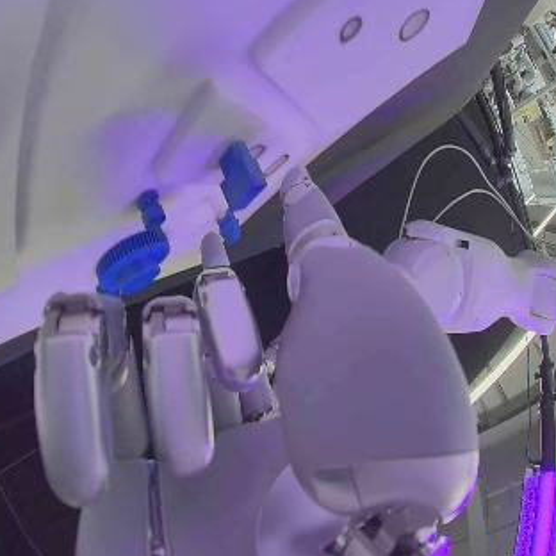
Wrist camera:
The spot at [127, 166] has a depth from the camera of 9 cm.
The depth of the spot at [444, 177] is 56 cm.
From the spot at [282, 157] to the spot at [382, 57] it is 9 cm.
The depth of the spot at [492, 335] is 92 cm.
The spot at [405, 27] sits 9 cm from the camera.
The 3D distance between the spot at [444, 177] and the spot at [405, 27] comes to 63 cm.
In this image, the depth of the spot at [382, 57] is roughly 11 cm.
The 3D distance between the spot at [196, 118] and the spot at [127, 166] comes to 4 cm.
